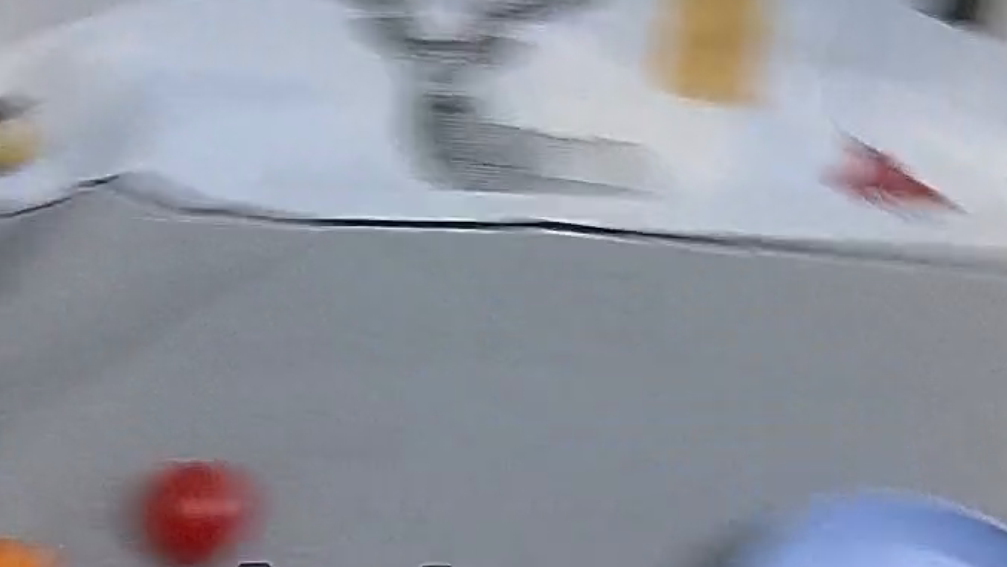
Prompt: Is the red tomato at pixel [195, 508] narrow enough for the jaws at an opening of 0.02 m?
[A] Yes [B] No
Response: B

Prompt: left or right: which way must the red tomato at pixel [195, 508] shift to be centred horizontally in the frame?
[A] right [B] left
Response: A

